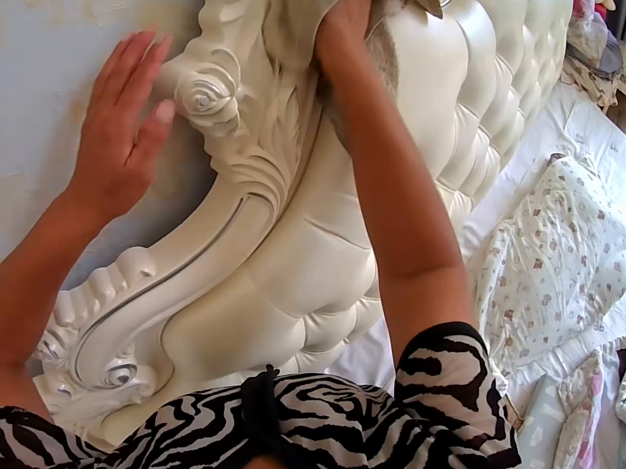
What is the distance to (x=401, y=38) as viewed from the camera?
31.7 cm

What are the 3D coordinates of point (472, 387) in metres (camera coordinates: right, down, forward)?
(0.127, 0.113, 0.217)

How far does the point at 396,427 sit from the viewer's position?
215 millimetres

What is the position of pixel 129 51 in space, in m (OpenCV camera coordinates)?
(-0.139, -0.150, 0.212)

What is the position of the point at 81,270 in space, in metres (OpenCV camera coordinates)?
(-0.301, 0.050, 0.367)

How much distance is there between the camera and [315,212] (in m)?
0.43

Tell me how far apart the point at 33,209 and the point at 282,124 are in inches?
10.91

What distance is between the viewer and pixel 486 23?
43.2cm

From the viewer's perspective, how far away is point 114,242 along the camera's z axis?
0.39 metres

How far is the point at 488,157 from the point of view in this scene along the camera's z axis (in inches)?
29.40

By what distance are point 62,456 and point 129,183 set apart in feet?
0.81

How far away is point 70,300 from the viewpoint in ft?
1.03

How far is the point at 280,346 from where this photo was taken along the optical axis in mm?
569

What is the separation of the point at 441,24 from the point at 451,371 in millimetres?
401

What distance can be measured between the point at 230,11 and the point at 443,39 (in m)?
0.28

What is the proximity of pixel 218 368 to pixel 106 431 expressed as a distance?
0.29m

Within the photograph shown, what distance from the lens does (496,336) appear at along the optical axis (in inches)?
32.33

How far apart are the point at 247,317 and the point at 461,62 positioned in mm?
482
